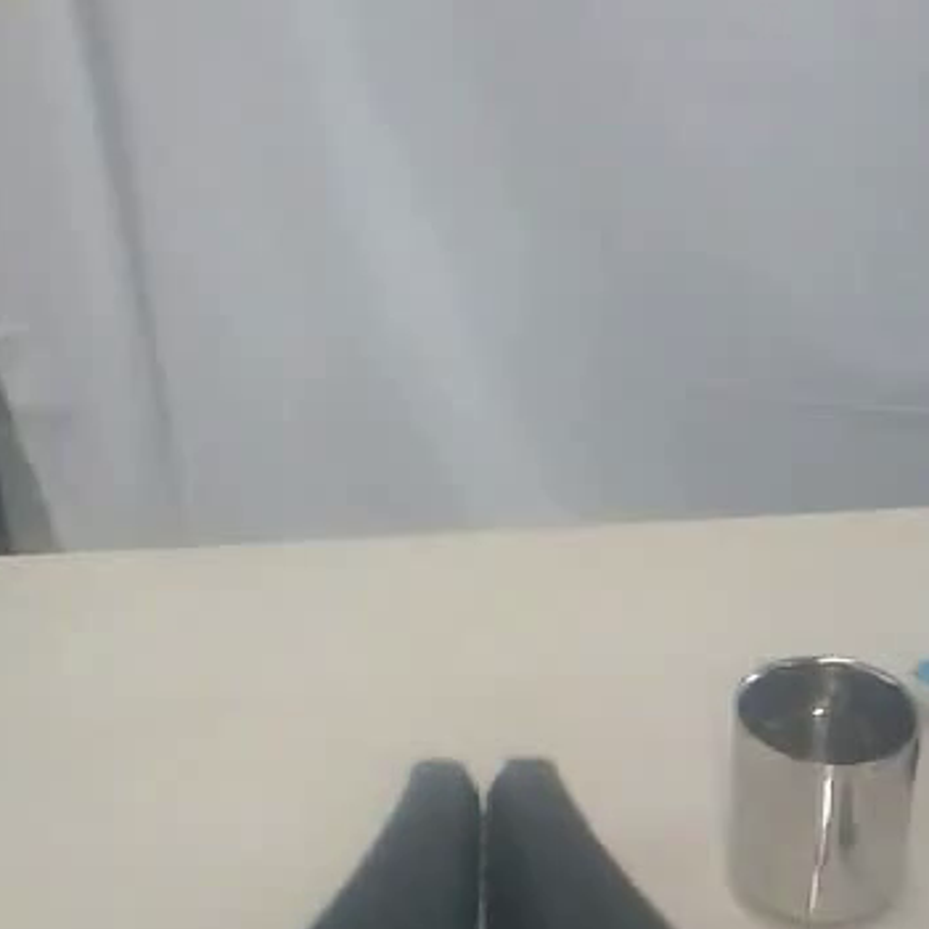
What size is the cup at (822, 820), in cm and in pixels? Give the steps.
Actual size ≈ 10.0 cm
Endpoints: (819, 925), (828, 658)
Size in pixels = √((828 - 819)² + (925 - 658)²) = 267 px
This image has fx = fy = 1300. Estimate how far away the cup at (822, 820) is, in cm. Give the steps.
Depth = focal length × actual size / size in pixels = 1300 × 10.0 / 267 = 48.7 cm
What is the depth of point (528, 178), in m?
1.043
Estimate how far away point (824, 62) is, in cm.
100.4
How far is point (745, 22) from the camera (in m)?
0.988
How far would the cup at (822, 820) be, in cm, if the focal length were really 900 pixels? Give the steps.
Depth = focal length × actual size / size in pixels = 900 × 10.0 / 267 = 33.7 cm
